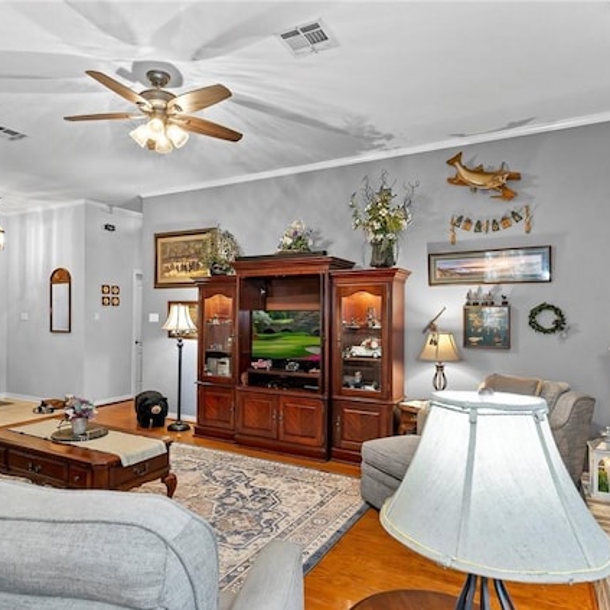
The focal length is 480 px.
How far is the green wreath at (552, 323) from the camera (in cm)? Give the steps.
Edge pixels: (528, 318), (566, 318)
Real span ≈ 32.5 cm
Span in the image = 566 - 528 = 38 px
Distance = focal length × real span / span in the image = 480 × 32.5 / 38 = 410.5 cm
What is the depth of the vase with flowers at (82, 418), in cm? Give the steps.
Edge pixels: (77, 396), (77, 436)
Real span ≈ 28.7 cm
Span in the image = 436 - 396 = 40 px
Distance = focal length × real span / span in the image = 480 × 28.7 / 40 = 344.4 cm
